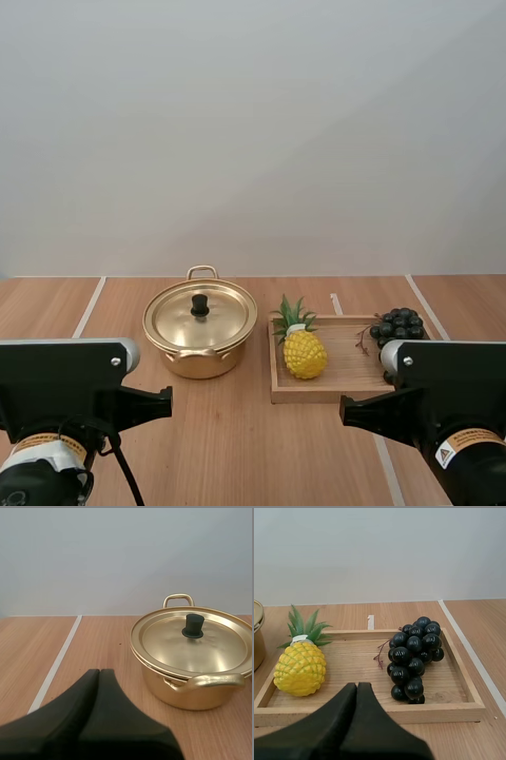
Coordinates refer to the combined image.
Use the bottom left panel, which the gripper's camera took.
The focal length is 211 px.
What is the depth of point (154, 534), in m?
0.399
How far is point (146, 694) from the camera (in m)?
0.290
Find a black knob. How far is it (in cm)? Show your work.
Position in the image: (192, 625)
Endpoints: (191, 637), (194, 613)
Span in pixels = √((194 − 191)² + (637 − 613)²) = 24 px
True span ≈ 3.1 cm
Depth = focal length × true span / span in pixels = 211 × 3.1 / 24 = 27.3 cm
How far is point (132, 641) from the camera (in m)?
0.275
